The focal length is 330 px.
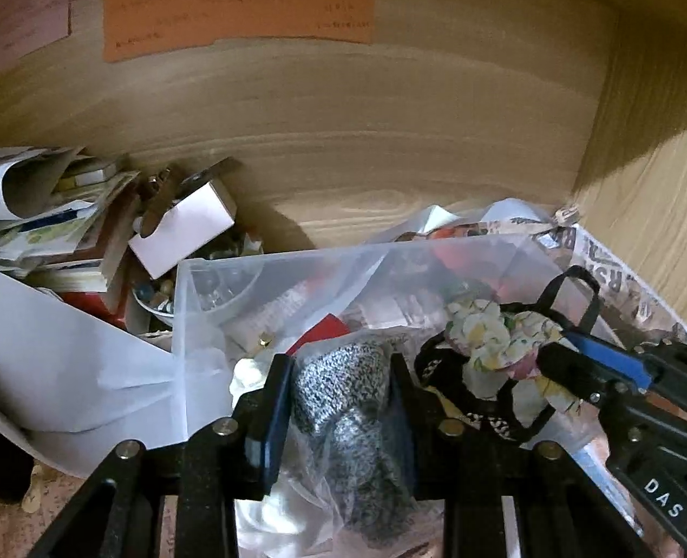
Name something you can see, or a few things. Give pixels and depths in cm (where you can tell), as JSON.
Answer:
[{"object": "white box", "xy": [179, 229], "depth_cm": 19.8}, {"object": "clear plastic bin", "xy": [211, 277]}, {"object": "clear plastic bag", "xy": [352, 418]}, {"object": "white curved panel", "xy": [17, 332]}, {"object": "scrunchie", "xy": [493, 337]}]

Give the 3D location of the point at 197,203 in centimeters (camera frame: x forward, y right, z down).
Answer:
(19.7, -9.4, -4.9)

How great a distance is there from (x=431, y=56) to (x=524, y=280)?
207 millimetres

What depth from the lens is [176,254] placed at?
20.5 cm

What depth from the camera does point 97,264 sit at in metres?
0.163

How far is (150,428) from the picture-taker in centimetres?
16.7

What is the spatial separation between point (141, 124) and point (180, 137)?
3.6 cm

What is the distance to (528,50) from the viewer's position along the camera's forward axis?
0.771 feet

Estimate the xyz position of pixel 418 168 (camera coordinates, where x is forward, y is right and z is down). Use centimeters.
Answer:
(30.5, 7.3, -10.8)

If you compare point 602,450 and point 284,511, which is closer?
point 284,511

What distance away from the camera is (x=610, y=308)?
0.957 ft

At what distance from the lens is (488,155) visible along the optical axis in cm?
31.3

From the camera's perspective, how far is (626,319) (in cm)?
28.0

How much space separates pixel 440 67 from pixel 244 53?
16.4 centimetres

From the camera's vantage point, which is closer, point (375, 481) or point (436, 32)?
point (375, 481)

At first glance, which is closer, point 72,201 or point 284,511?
point 284,511

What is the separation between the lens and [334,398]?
0.372ft

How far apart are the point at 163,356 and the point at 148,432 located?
55 mm
